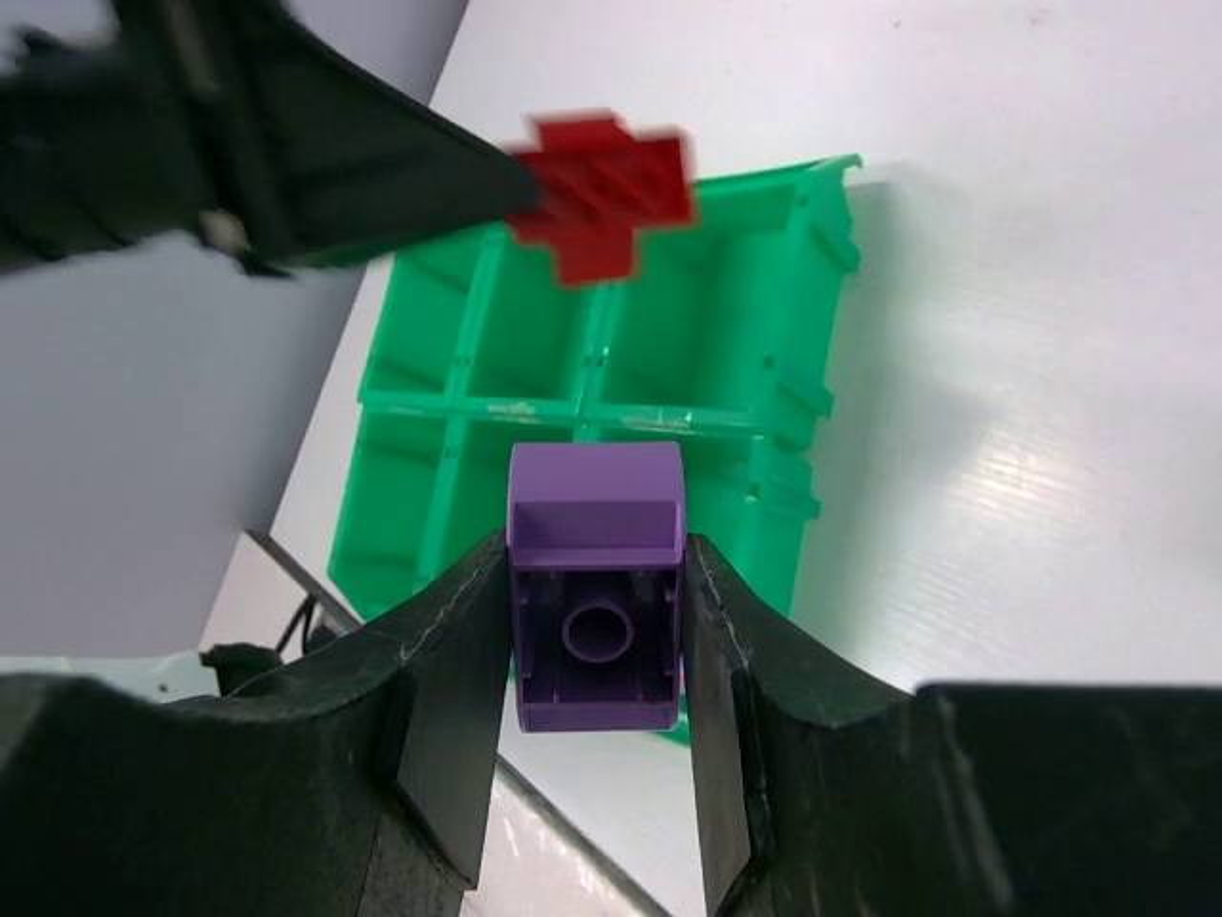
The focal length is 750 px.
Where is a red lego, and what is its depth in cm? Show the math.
Pixel: (602, 182)
Edges: (593, 115), (607, 279)
Size in the image = √((607 − 593)² + (279 − 115)²) = 165 px
Physical size ≈ 5.7 cm
Distance = focal length × physical size / size in the image = 750 × 5.7 / 165 = 25.9 cm
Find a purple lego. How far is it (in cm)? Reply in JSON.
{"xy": [596, 583], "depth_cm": 14.3}
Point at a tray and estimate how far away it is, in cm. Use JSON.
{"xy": [537, 325], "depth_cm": 55.7}
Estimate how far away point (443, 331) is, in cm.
63.8
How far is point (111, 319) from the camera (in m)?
0.676
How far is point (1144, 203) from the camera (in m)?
0.360
